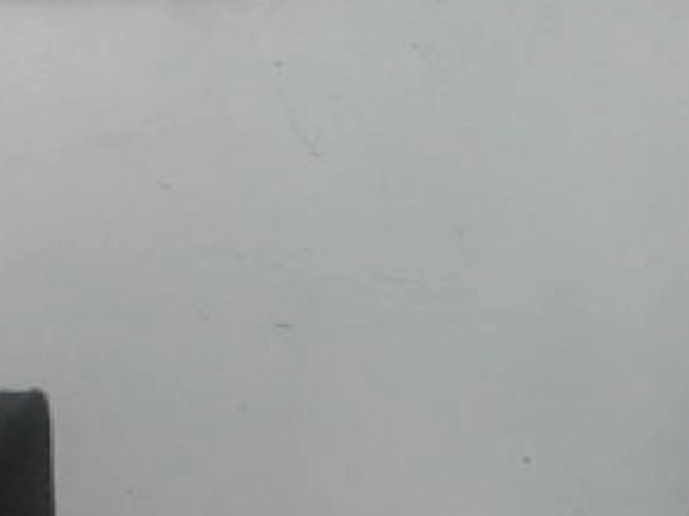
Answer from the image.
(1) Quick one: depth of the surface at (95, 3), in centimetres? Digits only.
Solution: 52.9
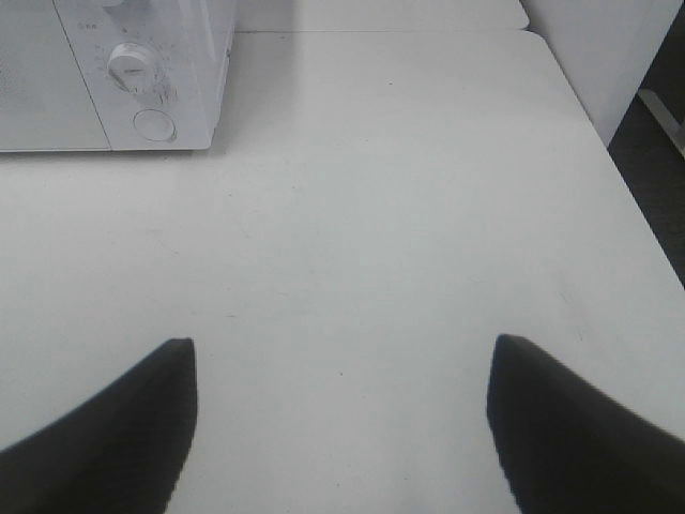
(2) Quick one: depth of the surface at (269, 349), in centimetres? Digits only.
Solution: 39.5
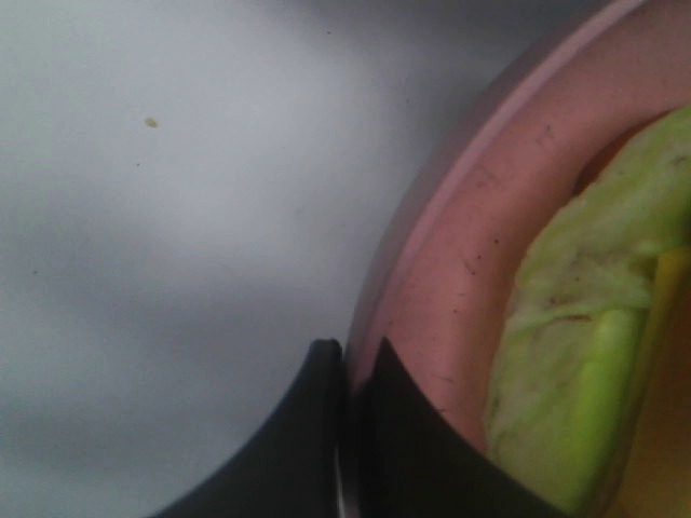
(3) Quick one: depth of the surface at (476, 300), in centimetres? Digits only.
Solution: 12.8
